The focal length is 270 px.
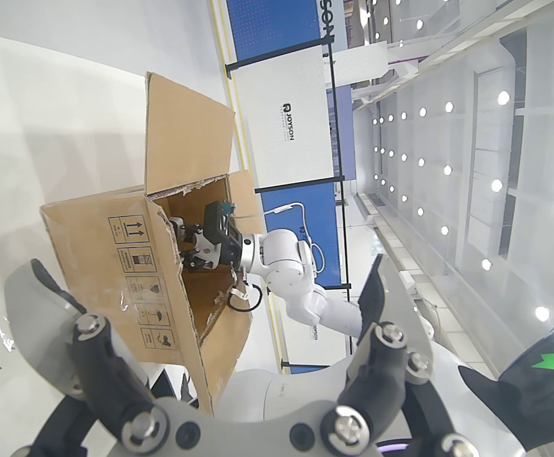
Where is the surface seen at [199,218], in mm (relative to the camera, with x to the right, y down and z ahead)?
(-177, -24, 597)

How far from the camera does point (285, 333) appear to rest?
13.147 feet

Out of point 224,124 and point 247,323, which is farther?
point 247,323

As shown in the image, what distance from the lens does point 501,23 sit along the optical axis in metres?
4.194

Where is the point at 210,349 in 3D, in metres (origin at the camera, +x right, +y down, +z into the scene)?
(-0.104, 0.192, 0.400)

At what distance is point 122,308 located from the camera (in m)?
0.321

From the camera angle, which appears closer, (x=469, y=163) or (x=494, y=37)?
(x=494, y=37)

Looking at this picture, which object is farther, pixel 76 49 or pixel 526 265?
pixel 526 265

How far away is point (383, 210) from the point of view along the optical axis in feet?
25.563

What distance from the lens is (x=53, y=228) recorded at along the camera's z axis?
1.002 ft

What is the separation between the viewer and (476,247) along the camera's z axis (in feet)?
18.138

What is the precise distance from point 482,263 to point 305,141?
459.0 centimetres

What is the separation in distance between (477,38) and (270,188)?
14.577ft

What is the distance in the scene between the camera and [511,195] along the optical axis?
4.842 m

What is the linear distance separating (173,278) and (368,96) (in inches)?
311.52

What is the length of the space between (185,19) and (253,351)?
129.75 inches

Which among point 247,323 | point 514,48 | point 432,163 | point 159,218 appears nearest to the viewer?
point 159,218

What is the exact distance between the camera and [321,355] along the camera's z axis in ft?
13.157

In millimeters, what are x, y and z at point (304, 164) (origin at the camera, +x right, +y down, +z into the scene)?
(311, -744, 3230)

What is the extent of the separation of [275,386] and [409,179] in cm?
777.2

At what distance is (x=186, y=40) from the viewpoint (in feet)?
6.987

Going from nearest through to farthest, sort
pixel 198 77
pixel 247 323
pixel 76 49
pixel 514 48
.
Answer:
1. pixel 247 323
2. pixel 76 49
3. pixel 198 77
4. pixel 514 48

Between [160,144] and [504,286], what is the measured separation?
6.370 meters
